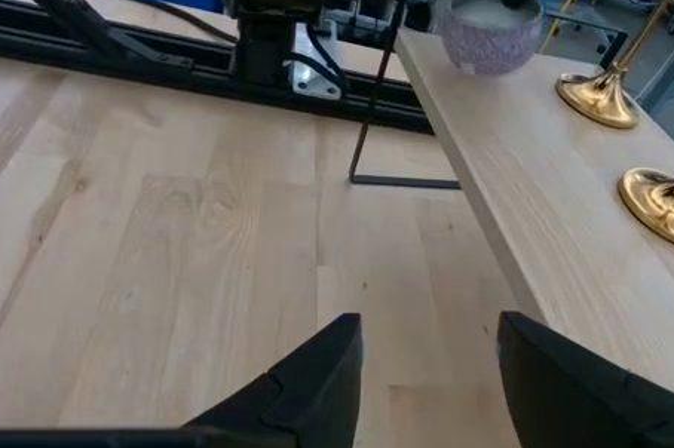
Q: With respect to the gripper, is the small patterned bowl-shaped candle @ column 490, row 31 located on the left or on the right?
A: right
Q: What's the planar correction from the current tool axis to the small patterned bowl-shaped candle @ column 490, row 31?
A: right: 5 centimeters; up: 8 centimeters
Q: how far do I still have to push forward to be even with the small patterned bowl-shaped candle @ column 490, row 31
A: 22 centimeters
